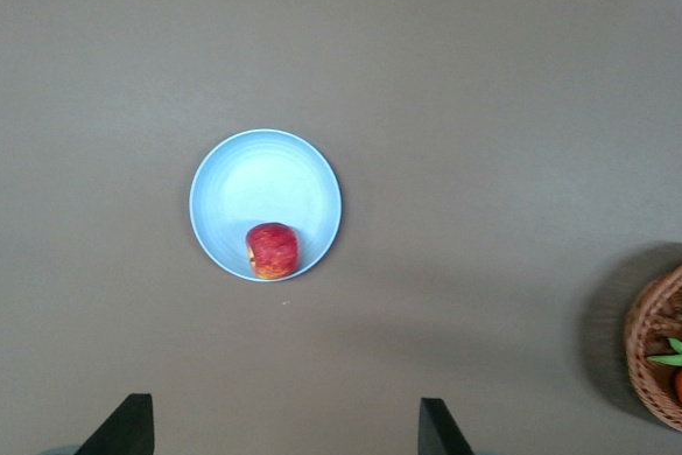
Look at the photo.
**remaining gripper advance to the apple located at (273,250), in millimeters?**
Roughly 393 mm ahead of the tips.

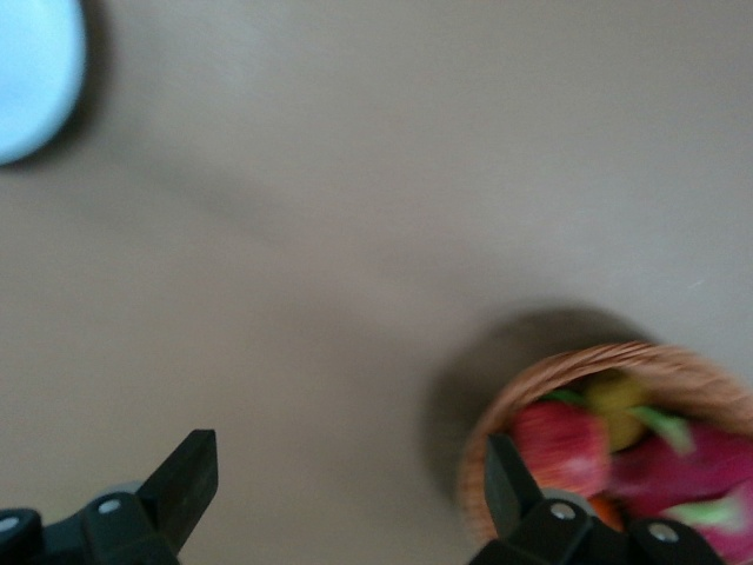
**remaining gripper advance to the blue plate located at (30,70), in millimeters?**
Roughly 190 mm ahead of the tips.

